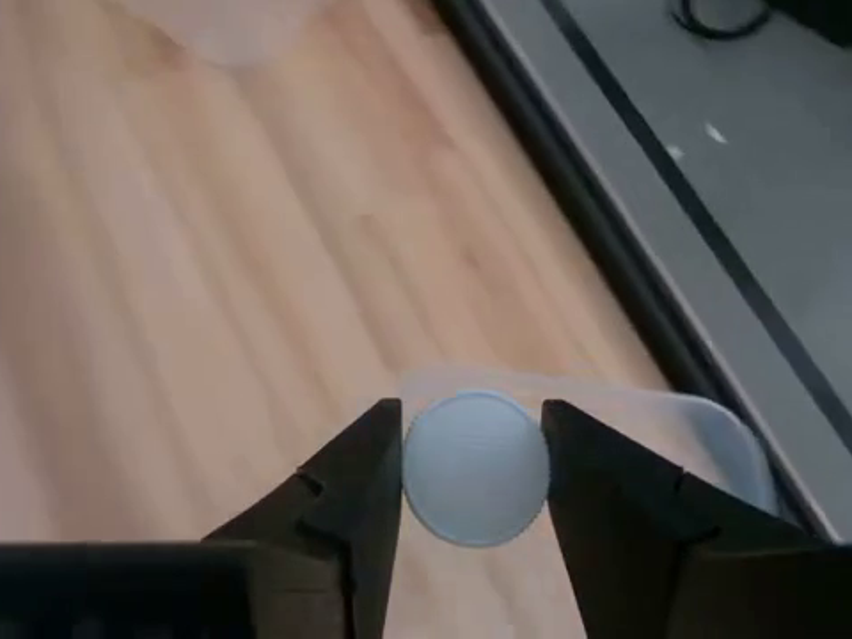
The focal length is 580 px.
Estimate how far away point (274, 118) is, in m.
0.301
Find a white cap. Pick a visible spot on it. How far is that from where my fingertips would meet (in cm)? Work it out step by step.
Where the fingertips would meet: at (482, 420), depth ≈ 10.9 cm
White cap: at (476, 455), depth ≈ 9.8 cm
Ahead = object depth − fingertip depth = 9.8 − 10.9 = -1.1 cm
Right of the fingertips ≈ -0.2 cm
Down from the fingertips ≈ 0.4 cm
Distance = √(ahead² + right² + down²) = √((-1.1)² + (-0.2)² + 0.4²) = 1.2 cm
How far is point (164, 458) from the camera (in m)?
0.231
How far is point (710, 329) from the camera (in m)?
0.297
